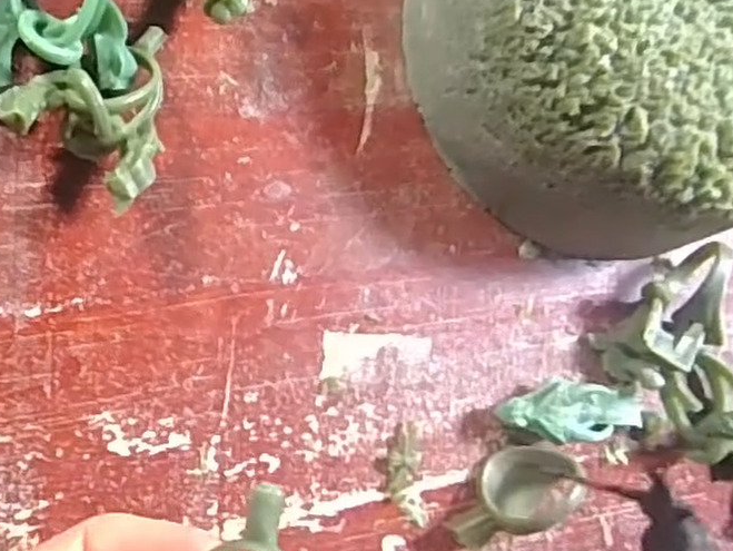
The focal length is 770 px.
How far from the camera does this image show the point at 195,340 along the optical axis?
0.185 m

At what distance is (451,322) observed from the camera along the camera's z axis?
8.38 inches

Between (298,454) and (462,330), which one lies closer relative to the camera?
(298,454)

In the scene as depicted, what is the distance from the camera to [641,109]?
182 millimetres

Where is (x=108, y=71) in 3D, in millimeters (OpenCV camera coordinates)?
(-61, -49, 174)

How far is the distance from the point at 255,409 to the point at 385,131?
0.264 ft

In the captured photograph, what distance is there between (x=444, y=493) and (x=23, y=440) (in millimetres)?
108

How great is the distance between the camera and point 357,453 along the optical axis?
0.200 m

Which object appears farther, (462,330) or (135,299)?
(462,330)

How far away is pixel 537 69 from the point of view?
0.598 ft

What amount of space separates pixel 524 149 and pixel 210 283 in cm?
8.0

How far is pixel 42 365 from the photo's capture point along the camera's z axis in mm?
170

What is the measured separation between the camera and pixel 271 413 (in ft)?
0.628

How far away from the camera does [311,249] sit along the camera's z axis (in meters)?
0.199

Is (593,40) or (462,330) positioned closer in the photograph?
(593,40)

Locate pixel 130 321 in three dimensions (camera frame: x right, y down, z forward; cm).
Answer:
(-5.8, 1.1, 17.9)

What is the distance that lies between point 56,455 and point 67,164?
7.1 cm

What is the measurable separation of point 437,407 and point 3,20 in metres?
0.143

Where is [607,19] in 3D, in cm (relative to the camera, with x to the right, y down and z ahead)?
(4.8, -5.4, 18.0)

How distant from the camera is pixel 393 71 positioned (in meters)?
0.212

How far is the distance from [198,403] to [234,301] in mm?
27
